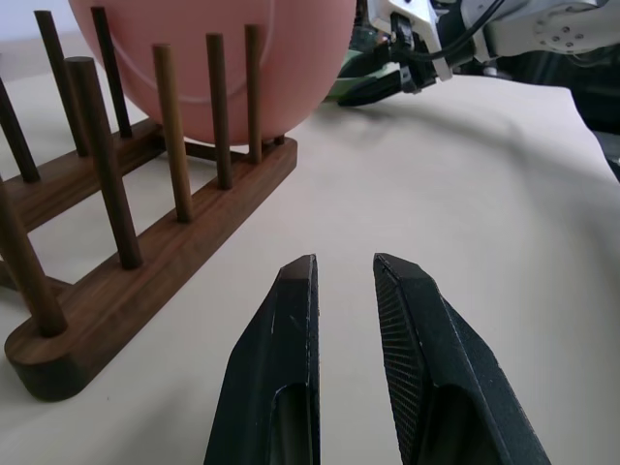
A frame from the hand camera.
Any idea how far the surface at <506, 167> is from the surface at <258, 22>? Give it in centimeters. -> 22.9 centimeters
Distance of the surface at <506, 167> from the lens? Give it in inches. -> 12.4 inches
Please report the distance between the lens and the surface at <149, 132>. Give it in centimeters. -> 27.5 centimeters
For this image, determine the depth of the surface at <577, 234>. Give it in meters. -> 0.237 meters
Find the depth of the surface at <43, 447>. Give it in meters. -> 0.116 meters
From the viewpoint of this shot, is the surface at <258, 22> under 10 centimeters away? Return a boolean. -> False
